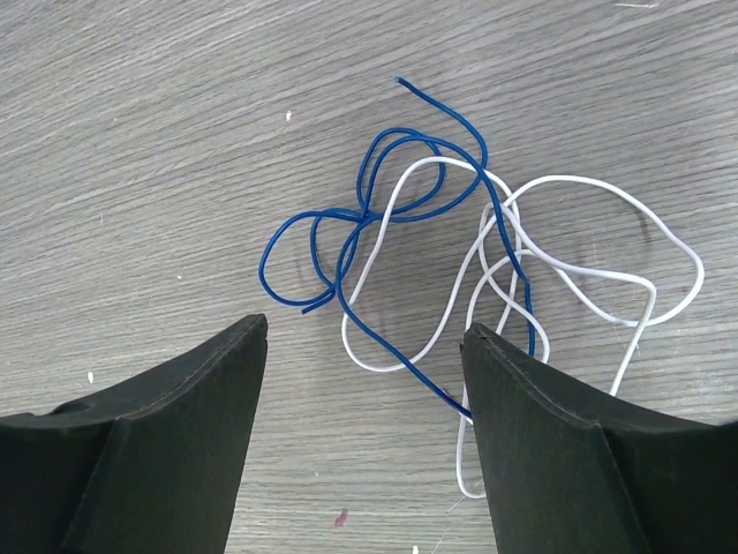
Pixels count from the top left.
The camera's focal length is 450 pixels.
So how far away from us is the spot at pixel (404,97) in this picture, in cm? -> 17.3 centimeters
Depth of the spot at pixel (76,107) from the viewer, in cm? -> 22.1 centimeters
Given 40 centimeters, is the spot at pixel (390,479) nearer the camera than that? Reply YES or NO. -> YES
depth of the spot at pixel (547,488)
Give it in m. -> 0.079 meters
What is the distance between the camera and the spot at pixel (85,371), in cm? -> 23.8 centimeters
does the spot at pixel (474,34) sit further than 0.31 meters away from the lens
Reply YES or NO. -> NO
